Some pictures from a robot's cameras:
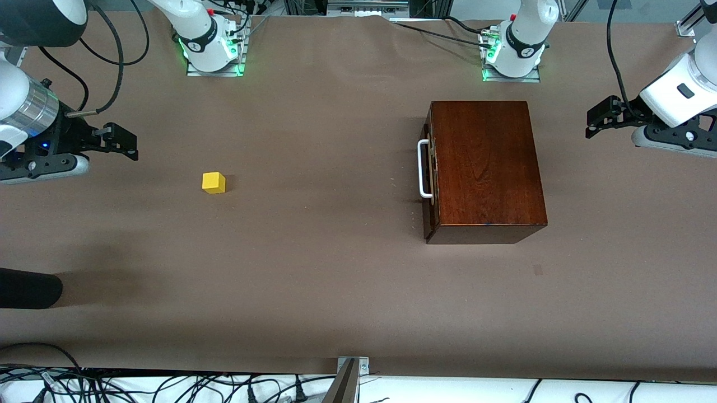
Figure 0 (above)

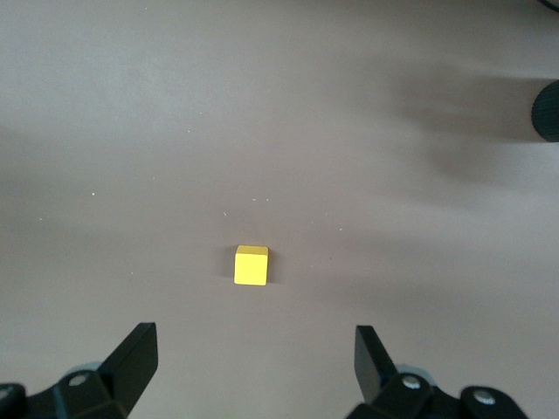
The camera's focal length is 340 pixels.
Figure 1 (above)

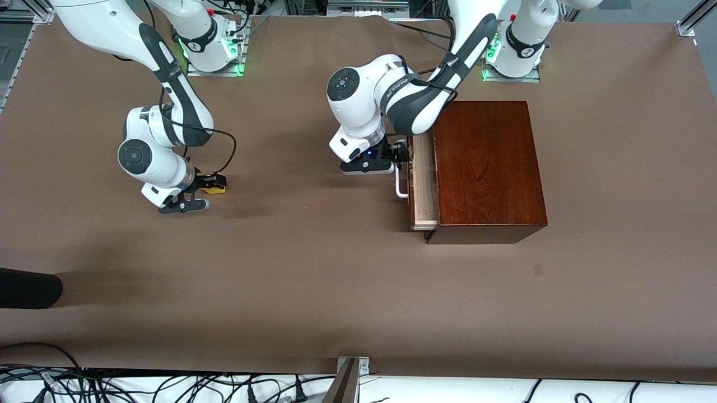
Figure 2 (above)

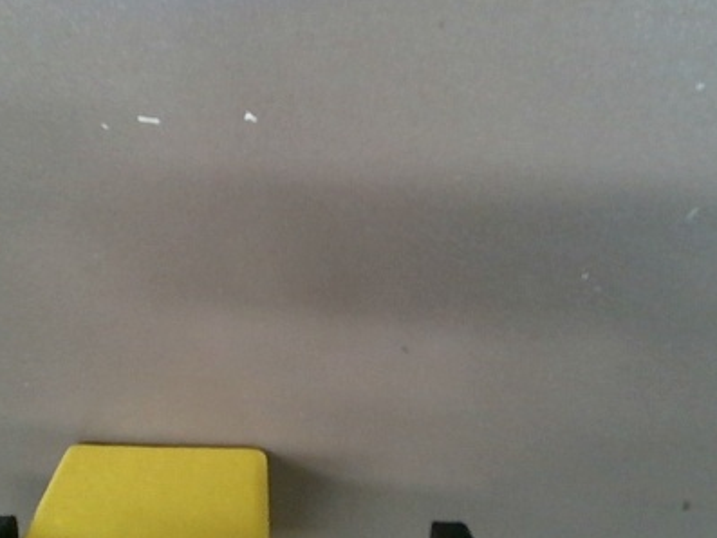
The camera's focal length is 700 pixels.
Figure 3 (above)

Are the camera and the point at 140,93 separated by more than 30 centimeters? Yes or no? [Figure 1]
Yes
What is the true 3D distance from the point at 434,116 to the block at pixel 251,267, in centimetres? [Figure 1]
36.9 centimeters or so.
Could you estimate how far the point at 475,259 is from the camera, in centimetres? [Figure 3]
That's 16.0 centimeters.
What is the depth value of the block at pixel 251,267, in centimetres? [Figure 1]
That's 52.6 centimeters.
